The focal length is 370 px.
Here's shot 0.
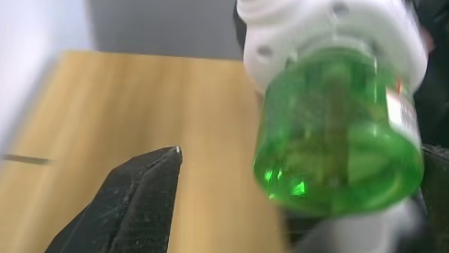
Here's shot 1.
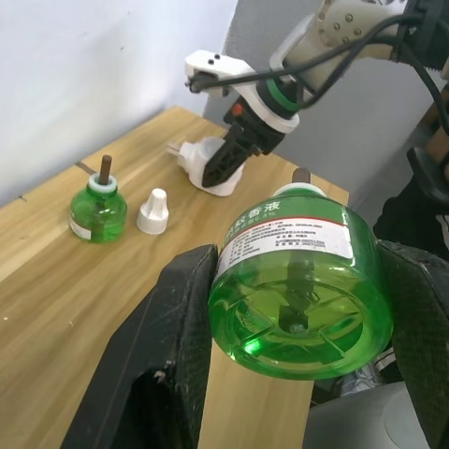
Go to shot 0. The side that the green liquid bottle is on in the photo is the right.
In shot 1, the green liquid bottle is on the left.
